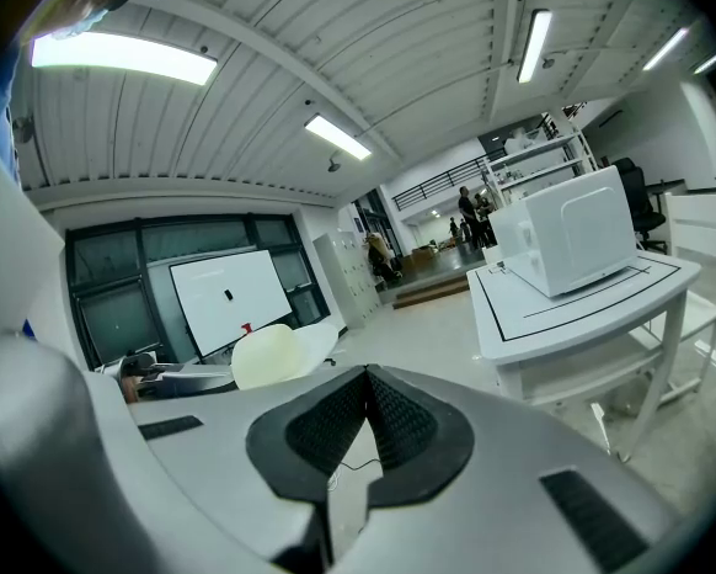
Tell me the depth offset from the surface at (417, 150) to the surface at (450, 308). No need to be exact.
About -2 feet.
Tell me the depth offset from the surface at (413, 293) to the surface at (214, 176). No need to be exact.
About -6 feet.
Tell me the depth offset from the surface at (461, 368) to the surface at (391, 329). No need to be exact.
About 5 feet.
